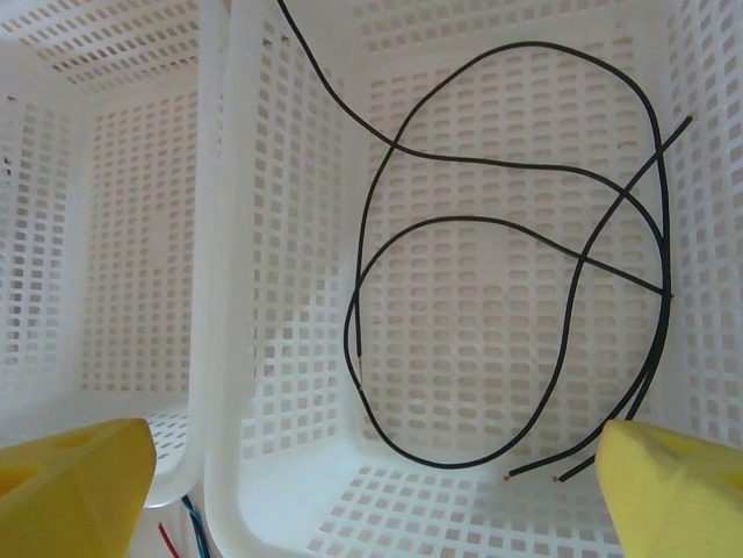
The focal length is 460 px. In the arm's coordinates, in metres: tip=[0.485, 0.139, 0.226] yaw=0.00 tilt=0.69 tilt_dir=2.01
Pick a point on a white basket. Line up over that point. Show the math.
White basket: pixel (462, 301)
Going straight down, the gripper lands at: (479, 379)
Gap right in the picture: about -0.010 m
Gap up in the picture: about 0.048 m
Picture right, in the arm's axes = (cos(yaw), sin(yaw)) = (cos(0.00), sin(0.00)) = (1.000, 0.000)
Picture up, in the arm's axes = (-sin(yaw), cos(yaw)) = (0.000, 1.000)
Move = gap right * picture right + gap up * picture up = -0.010 * (1.000, 0.000) + 0.048 * (0.000, 1.000) = (-0.010, 0.048) m
Goal = tip + move = (0.485, 0.139) + (-0.010, 0.048) = (0.475, 0.187) m
Length of the move = sqrt((-0.010)^2 + 0.048^2) = 0.049 m
Lined up before the move (within 0.02 m)? 0.049 >= 0.02, so no
